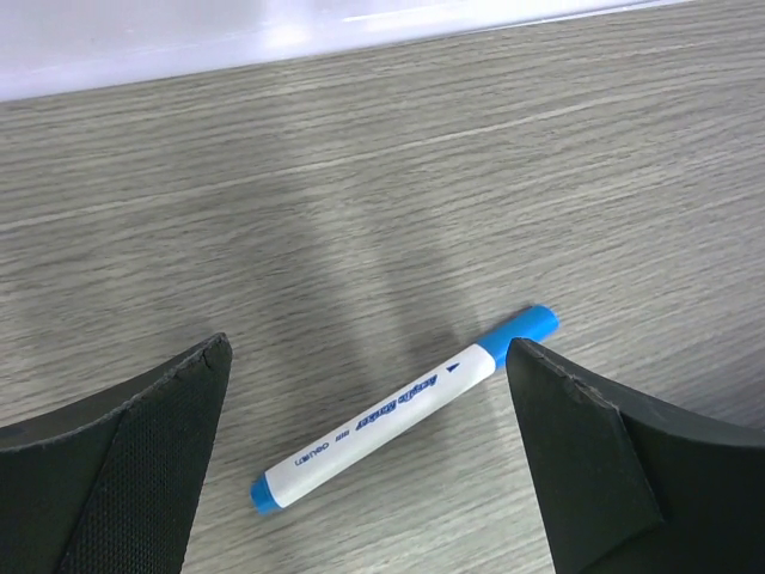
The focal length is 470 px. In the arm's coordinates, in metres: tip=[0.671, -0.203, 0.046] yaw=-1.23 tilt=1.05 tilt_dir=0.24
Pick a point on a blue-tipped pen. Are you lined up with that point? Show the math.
Blue-tipped pen: at (402, 410)
Spot straight below the gripper: (364, 349)
Offset right in the image ~ 0.012 m
Offset up in the image ~ -0.021 m
Image right, in the arm's axes = (cos(yaw), sin(yaw)) = (cos(-1.23), sin(-1.23)) = (0.334, -0.942)
Image up, in the arm's axes = (-sin(yaw), cos(yaw)) = (0.942, 0.334)
Move = offset right * image right + offset up * image up = 0.012 * (0.334, -0.942) + (-0.021) * (0.942, 0.334) = (-0.016, -0.018) m
Goal = tip + move = (0.671, -0.203) + (-0.016, -0.018) = (0.655, -0.221) m
Length of the move = sqrt((-0.016)**2 + (-0.018)**2) = 0.024 m
Lined up (within 0.02 m)? 0.024 >= 0.02, so no
